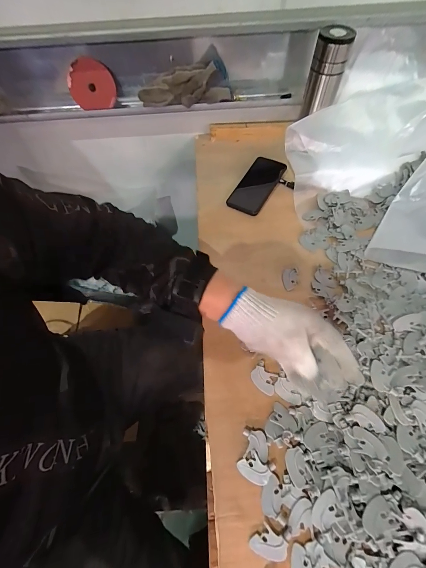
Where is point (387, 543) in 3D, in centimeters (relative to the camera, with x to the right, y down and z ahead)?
(20.1, 29.9, 31.3)

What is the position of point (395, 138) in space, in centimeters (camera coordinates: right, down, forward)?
(38.7, -31.0, 56.2)

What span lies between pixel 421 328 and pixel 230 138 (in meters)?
0.60

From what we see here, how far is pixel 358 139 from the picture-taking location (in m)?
0.56

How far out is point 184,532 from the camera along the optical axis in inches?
20.86

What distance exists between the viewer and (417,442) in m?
0.36

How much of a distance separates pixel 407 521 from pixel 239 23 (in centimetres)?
82.3

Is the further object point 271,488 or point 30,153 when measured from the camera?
point 30,153

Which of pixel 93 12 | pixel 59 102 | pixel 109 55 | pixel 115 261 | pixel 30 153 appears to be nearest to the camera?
pixel 115 261

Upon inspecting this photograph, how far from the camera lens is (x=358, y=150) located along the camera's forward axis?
0.57 meters

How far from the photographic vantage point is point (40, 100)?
0.66m

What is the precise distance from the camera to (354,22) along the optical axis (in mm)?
524

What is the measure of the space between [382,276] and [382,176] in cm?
24.9

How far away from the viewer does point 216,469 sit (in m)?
0.37

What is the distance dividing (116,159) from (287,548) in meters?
0.89

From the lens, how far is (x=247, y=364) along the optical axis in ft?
1.40

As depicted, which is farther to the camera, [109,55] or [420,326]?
[109,55]

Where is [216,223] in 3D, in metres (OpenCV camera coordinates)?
(0.007, -0.128, 0.569)

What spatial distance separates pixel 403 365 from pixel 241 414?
0.839 ft

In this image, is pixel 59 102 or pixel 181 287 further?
pixel 59 102

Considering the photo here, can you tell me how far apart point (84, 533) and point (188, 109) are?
2.653ft

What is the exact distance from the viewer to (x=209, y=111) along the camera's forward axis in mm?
643

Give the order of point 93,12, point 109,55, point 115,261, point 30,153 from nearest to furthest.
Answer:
point 115,261 → point 93,12 → point 109,55 → point 30,153
